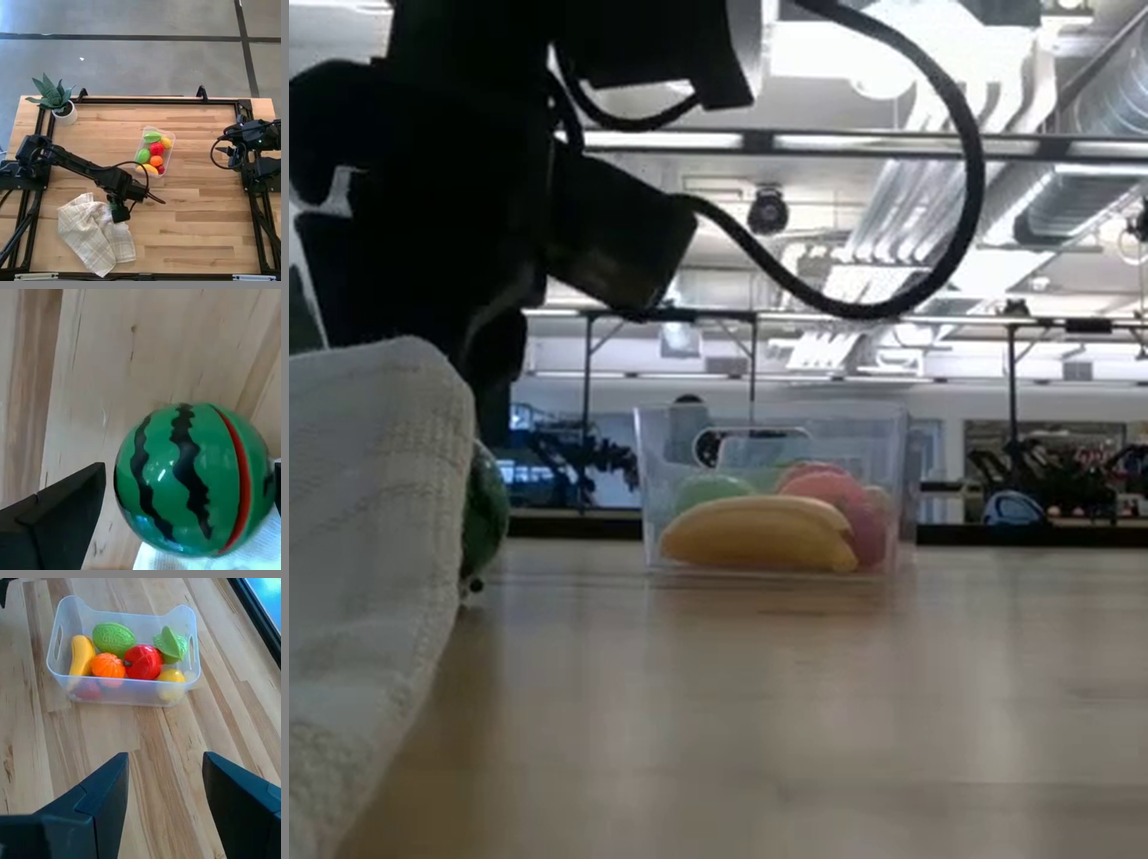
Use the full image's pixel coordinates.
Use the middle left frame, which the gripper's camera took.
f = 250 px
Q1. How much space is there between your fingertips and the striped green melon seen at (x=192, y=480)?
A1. Looks like 3.1 centimeters.

